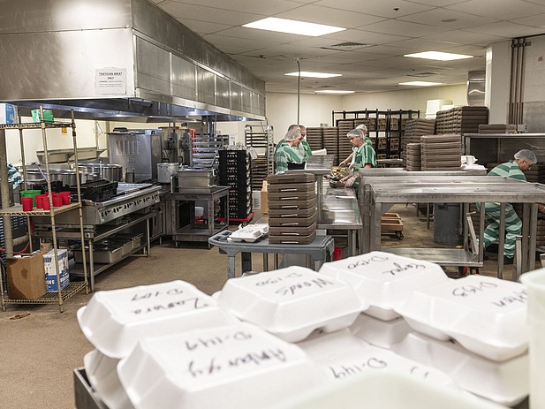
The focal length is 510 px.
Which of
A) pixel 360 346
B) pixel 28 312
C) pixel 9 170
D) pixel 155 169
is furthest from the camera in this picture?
pixel 155 169

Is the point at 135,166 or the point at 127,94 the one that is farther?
the point at 135,166

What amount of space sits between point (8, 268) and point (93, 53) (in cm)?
203

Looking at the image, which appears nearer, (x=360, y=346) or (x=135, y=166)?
(x=360, y=346)

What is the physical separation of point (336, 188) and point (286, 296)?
5.45 metres

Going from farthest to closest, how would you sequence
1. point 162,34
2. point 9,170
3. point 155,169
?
point 155,169 > point 9,170 > point 162,34

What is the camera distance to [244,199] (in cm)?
808

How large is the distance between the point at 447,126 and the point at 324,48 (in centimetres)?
244

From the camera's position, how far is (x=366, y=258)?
1.33 metres

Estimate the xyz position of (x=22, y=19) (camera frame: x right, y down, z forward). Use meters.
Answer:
(-2.23, -1.65, 4.68)

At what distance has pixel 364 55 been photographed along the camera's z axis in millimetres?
8450

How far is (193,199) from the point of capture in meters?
6.80

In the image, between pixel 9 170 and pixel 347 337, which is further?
pixel 9 170

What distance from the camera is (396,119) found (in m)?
12.7

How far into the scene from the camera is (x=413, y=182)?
415cm

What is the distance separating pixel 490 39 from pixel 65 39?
5.58 m

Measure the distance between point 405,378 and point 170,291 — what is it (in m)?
0.65

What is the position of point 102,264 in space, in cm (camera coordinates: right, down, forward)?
(-186, 66, 566)

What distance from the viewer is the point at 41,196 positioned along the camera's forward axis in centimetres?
442

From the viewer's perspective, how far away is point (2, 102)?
4.90 meters

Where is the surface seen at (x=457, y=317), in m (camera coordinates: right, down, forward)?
(0.35, 0.21, 0.95)

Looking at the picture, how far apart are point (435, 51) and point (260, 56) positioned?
2823mm

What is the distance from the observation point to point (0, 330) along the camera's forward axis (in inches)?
160
